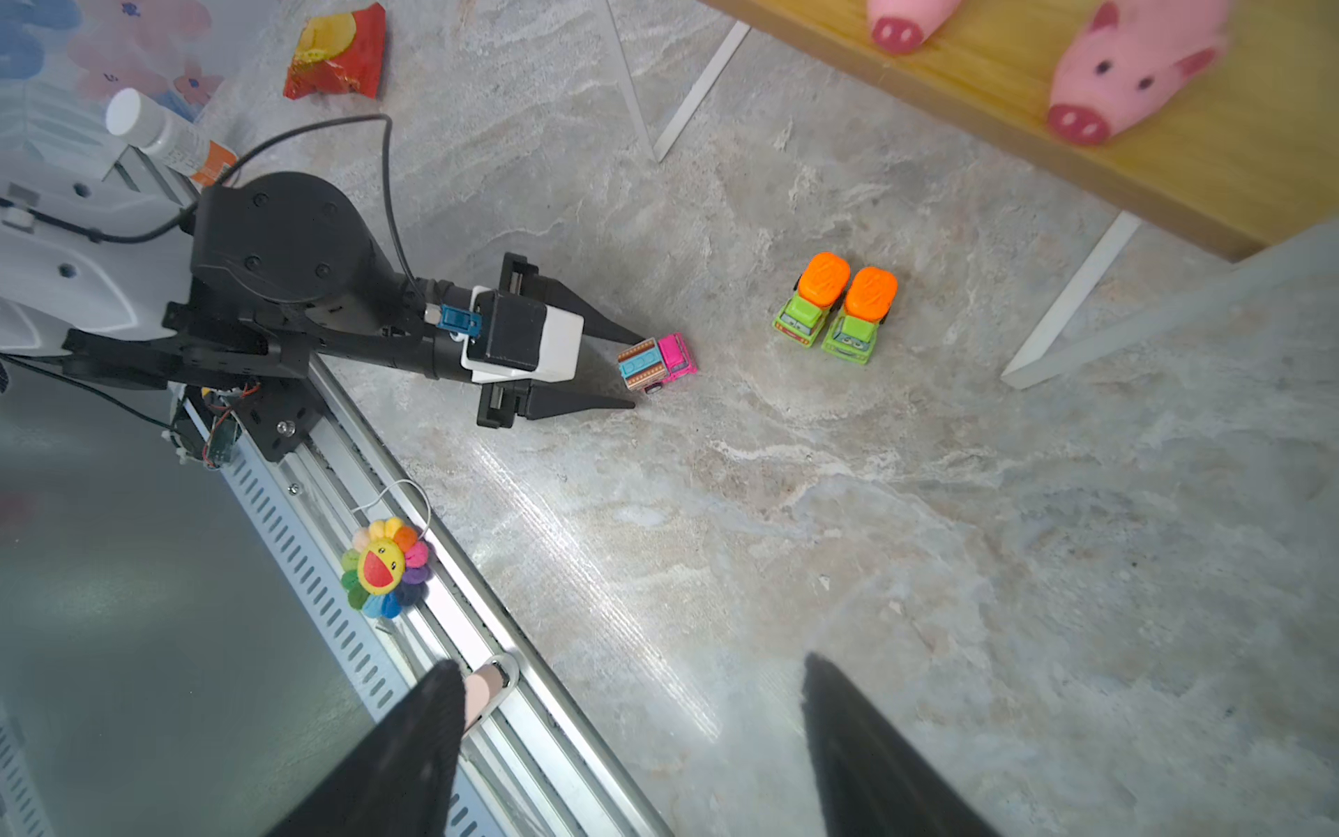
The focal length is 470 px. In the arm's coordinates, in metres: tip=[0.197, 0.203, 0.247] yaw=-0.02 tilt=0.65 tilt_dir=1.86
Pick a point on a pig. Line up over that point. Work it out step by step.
Pig: pixel (1146, 44)
Where the gripper would land: (707, 544)
Error right in the image ≈ 0.135 m
Error up in the image ≈ 0.148 m
Image right, in the arm's axes = (cos(yaw), sin(yaw)) = (cos(-0.02), sin(-0.02)) = (1.000, -0.020)
Image up, in the arm's axes = (-sin(yaw), cos(yaw)) = (0.020, 1.000)
Move = error right × image right + error up × image up = 0.135 × (1.000, -0.020) + 0.148 × (0.020, 1.000) = (0.138, 0.145) m
Goal = tip + move = (0.197, 0.203) + (0.138, 0.145) = (0.335, 0.348) m
Distance to move = √(0.138² + 0.145²) = 0.200 m
Lined up before moving (within 0.02 m)? 0.200 ≥ 0.02, so no
